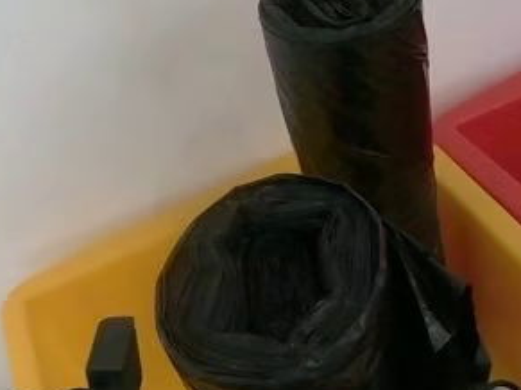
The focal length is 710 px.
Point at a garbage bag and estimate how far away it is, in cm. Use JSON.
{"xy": [342, 20], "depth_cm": 17.8}
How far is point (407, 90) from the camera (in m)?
0.18
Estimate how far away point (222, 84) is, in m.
0.26
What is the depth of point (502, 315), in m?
0.26
